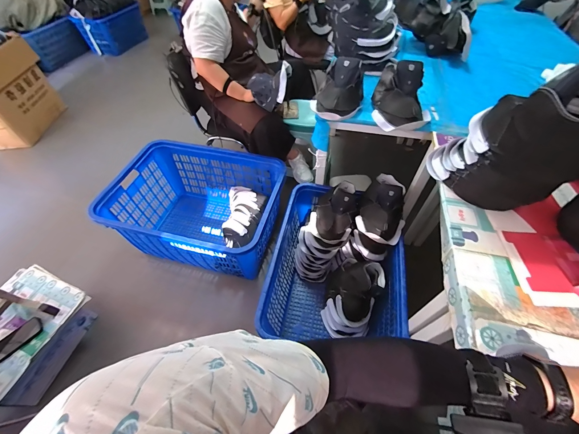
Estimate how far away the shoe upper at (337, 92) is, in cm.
92.9
